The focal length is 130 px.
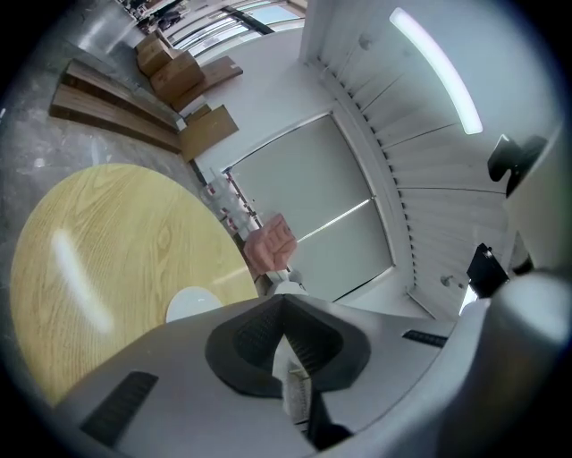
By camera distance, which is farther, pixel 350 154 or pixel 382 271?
pixel 382 271

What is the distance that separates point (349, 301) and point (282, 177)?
263.4cm

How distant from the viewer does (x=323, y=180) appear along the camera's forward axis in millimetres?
1959

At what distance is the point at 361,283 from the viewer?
7.750ft

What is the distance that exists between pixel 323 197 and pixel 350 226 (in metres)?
0.70

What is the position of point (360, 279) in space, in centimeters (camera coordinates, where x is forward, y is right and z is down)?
(234.3, 151.6, 101.9)

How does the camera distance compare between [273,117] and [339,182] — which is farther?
[339,182]

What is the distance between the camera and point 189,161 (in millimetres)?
1593

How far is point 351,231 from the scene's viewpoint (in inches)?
84.30

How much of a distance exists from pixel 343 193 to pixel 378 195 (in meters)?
0.63

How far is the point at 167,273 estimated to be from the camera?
0.598 ft

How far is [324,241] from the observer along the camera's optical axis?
215.0cm

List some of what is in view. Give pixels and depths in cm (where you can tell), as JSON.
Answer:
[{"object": "table", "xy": [116, 259]}, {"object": "plate", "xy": [192, 305], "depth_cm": 19.4}]

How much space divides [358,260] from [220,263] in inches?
99.22

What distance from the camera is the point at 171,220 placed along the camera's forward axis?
0.24m

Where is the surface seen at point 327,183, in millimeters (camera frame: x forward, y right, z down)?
(1971, 681, -681)

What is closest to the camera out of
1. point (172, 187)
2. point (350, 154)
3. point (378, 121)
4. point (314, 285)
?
point (172, 187)

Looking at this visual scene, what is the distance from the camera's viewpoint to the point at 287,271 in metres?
2.21
